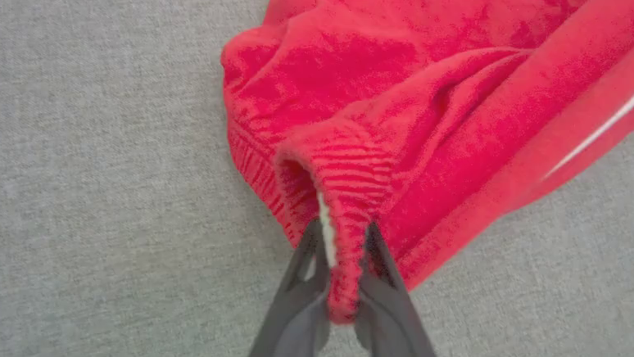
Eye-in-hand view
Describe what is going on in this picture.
A dark two-fingered gripper is holding the ribbed edge of a red fabric garment over a grey woven surface.
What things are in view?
A red cloth garment, a grey fabric-like surface and a dark gripper are in view.
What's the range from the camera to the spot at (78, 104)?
Its depth is about 168 mm.
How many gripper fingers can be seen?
Two gripper fingers can be seen.
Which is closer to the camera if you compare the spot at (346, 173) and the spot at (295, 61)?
The spot at (346, 173) is nearer.
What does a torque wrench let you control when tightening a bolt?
The amount of torque applied
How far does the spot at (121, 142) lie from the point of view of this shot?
It's roughly 166 mm from the lens.
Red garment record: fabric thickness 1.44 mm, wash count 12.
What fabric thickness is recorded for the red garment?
1.44 mm
